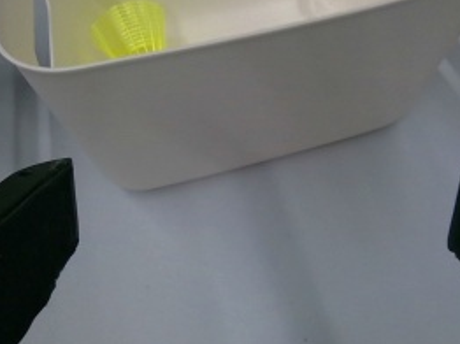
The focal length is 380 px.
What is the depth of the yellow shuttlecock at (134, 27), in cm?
30.1
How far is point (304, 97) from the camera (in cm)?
21.8
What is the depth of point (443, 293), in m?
0.242
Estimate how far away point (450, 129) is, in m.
0.303
